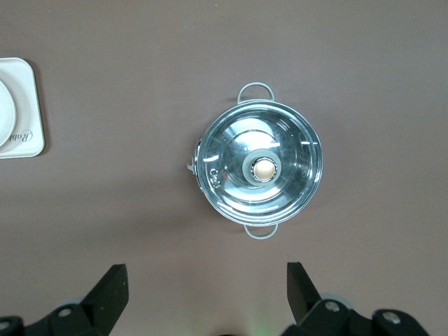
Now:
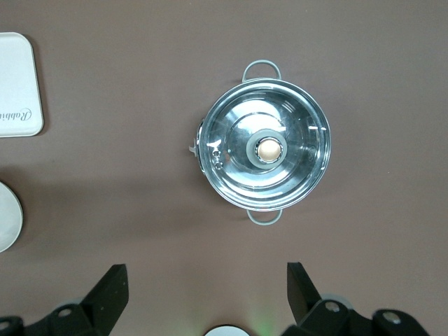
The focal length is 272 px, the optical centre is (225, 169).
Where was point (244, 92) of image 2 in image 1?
[240, 113]
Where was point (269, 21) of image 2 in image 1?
[261, 42]
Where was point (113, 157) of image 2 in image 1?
[113, 175]
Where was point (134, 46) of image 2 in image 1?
[132, 68]
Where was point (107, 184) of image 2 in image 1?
[108, 201]
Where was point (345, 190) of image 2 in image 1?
[338, 202]
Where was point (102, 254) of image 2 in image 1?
[104, 269]
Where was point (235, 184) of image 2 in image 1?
[232, 199]
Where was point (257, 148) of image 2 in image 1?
[253, 167]
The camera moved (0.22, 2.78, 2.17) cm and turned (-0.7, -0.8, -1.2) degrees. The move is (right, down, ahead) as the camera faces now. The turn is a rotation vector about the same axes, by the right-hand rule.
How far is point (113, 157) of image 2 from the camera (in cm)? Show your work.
Same point in image 1: (113, 175)
Lens distortion: small
Corrected for the turn = (113, 175) rotated by (0.7, 0.8, 1.2) degrees = (117, 169)
Disparity in y = 169 - 157 = 12 px
Pixels from centre = 169 - 169 = 0 px
Depth = (focal length × move down - pixels from centre × move ahead) / disparity = (272 × 2.78 - 0 × 2.17) / 12 = (756.16 - 0) / 12 = 756.16 / 12 = 63.0 cm
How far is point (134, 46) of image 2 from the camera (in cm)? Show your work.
Same point in image 1: (132, 68)
Lens distortion: small
Corrected for the turn = (132, 68) rotated by (0.7, 0.8, 1.2) degrees = (138, 63)
Disparity in y = 63 - 46 = 17 px
Pixels from centre = 63 - 169 = -106 px
Depth = (focal length × move down - pixels from centre × move ahead) / disparity = (272 × 2.78 - (-106) × 2.17) / 17 = (756.16 - (-230.02)) / 17 = 986.18 / 17 = 58.0 cm
